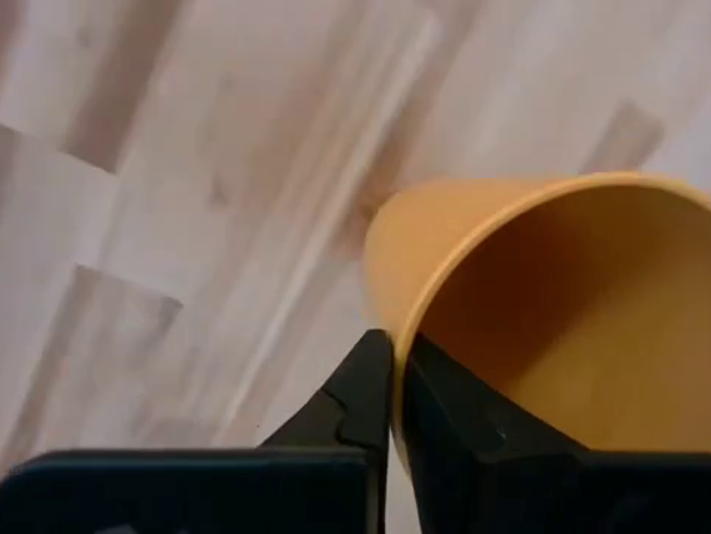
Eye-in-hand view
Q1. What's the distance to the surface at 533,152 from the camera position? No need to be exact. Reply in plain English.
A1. Looks like 9 inches.

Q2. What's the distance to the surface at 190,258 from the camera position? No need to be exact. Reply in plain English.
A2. Looks like 8 inches.

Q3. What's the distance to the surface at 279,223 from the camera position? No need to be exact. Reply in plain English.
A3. Looks like 8 inches.

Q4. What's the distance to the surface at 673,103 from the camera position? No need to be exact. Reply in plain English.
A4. Looks like 9 inches.

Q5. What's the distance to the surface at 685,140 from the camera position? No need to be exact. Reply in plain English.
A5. Looks like 10 inches.

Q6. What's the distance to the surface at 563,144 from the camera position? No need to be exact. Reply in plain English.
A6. Looks like 9 inches.

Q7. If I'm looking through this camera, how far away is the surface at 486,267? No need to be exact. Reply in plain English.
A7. Roughly 7 inches.

